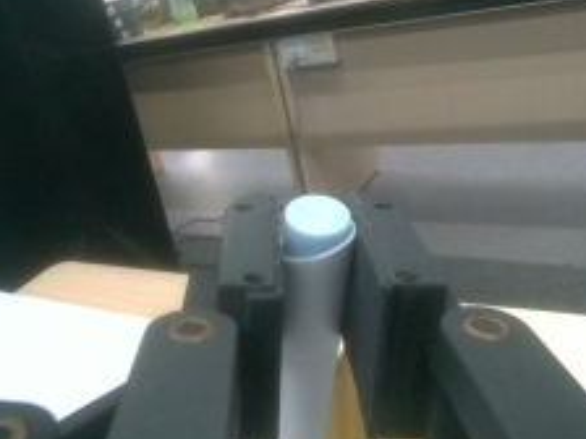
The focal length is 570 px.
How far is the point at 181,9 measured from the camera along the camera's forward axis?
1946mm

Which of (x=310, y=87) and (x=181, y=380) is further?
(x=310, y=87)

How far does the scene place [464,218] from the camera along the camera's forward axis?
194.4cm

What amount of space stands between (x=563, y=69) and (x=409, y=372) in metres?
1.54

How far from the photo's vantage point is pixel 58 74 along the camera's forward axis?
134.2 cm

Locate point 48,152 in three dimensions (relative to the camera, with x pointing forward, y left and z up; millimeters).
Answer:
(1419, 629, 172)

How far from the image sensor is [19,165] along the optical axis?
1384 millimetres

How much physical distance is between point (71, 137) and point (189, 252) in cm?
73.2

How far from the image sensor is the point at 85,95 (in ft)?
4.45

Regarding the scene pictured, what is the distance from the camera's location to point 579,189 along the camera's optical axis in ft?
6.47

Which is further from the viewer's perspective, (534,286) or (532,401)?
(534,286)

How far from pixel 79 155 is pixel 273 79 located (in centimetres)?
61.1

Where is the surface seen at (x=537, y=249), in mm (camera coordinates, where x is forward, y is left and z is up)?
(1709, -712, -87)

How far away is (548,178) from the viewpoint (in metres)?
2.09

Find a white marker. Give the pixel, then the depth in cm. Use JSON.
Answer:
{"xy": [307, 280], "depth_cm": 9.5}

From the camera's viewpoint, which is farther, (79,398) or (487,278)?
(487,278)

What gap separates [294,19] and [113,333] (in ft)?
3.65

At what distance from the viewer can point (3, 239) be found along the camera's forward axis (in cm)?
134.8
